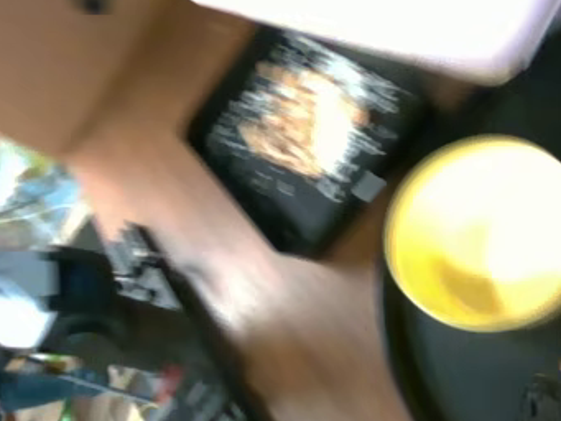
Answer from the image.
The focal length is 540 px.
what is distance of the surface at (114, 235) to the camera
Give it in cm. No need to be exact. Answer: It's 71 cm away.
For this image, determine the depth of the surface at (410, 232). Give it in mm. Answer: Its depth is about 381 mm.
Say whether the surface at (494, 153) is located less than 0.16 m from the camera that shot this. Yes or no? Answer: no
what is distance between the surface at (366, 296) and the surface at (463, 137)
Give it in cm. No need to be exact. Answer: Just about 15 cm.
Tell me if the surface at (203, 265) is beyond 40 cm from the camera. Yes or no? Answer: yes
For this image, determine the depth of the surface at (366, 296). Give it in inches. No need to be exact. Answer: Roughly 17 in.
